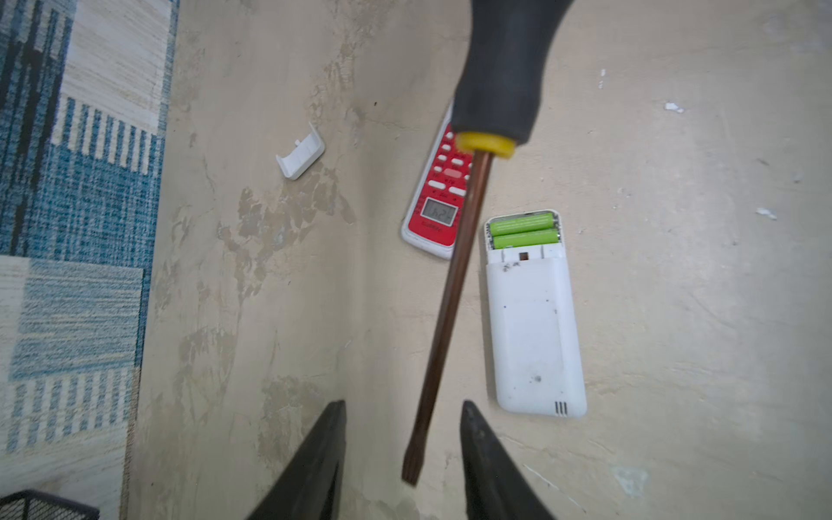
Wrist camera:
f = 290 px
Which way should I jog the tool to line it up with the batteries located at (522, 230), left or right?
Going by the photo, right.
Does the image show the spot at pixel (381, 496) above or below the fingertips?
In the image, the spot at pixel (381, 496) is below the fingertips.
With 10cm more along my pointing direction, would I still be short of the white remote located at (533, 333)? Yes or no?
no
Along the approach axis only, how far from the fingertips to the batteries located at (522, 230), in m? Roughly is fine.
About 0.13m, forward only.
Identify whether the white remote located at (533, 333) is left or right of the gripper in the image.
Right, judging by the image.
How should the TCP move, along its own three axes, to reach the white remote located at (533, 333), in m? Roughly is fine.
Move the gripper 0.09m right, 0.04m down and 0.09m forward.
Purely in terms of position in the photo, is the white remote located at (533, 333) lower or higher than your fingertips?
In the photo, the white remote located at (533, 333) appears higher than the fingertips.
